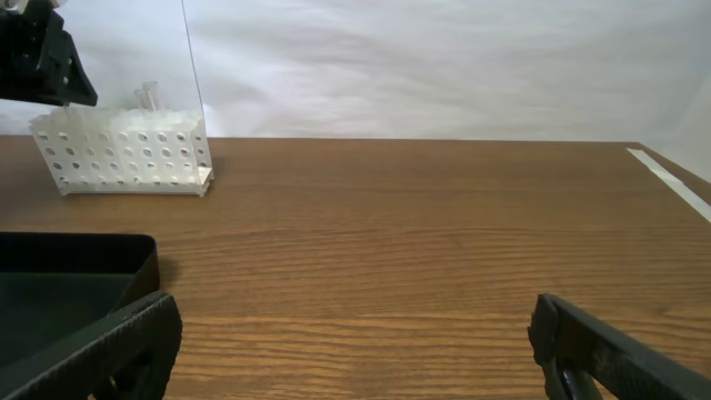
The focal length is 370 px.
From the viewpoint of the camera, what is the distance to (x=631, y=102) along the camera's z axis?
2.001ft

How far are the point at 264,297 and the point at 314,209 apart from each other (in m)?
0.146

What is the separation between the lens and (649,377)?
2.43 inches

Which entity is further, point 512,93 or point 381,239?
point 512,93

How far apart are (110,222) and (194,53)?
0.952 feet

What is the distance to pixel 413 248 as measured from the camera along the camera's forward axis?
38.7cm

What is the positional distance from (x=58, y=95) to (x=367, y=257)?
34.1cm

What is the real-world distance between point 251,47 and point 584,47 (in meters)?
0.513

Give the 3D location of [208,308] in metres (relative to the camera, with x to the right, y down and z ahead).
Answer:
(-0.124, 0.090, 0.310)

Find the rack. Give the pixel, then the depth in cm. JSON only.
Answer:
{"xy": [122, 156], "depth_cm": 41.6}

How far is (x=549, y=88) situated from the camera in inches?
23.36

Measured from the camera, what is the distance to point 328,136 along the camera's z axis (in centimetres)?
63.0

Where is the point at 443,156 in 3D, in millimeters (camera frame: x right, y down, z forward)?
(144, -76, 582)

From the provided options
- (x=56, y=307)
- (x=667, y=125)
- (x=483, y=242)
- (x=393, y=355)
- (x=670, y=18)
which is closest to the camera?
(x=393, y=355)

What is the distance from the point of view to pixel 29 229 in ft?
1.302

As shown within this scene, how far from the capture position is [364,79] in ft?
1.902

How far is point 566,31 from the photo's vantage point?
546 mm

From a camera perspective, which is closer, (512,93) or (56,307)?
(56,307)
